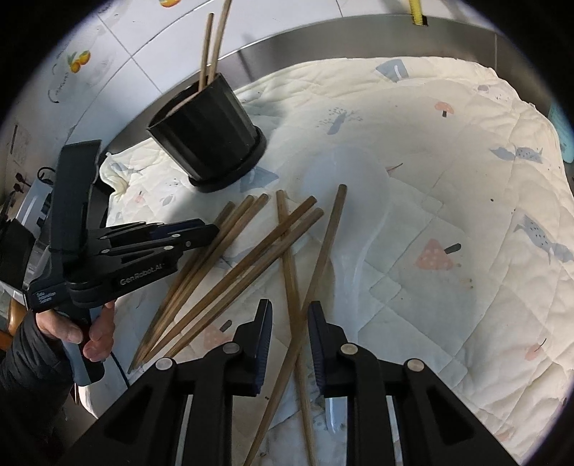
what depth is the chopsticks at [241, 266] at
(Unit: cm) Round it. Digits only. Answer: 18
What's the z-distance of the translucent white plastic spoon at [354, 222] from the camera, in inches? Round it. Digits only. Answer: 6
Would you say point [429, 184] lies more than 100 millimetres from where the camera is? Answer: Yes
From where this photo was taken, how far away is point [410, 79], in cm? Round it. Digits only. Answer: 21
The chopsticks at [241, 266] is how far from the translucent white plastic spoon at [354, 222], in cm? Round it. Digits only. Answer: 10
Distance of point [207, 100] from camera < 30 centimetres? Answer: Yes
